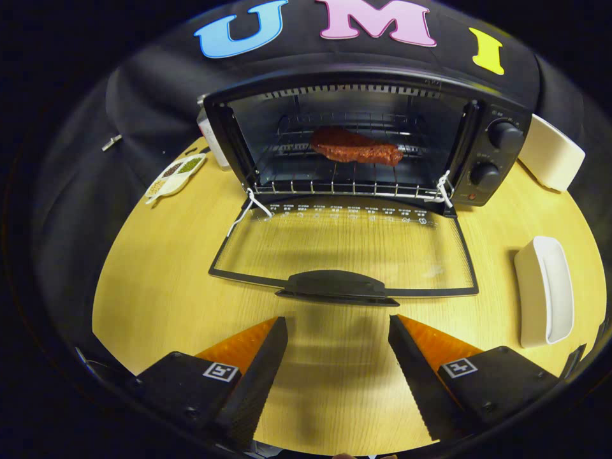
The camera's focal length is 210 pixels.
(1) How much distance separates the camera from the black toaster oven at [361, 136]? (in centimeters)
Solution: 21.9 centimeters.
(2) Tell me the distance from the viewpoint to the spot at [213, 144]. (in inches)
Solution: 13.1 inches.
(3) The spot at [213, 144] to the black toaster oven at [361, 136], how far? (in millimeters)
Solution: 270 millimeters.
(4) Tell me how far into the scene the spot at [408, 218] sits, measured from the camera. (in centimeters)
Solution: 22.4 centimeters.
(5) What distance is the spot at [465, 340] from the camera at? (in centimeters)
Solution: 12.4 centimeters.
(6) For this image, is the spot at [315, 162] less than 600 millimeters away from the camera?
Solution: Yes.
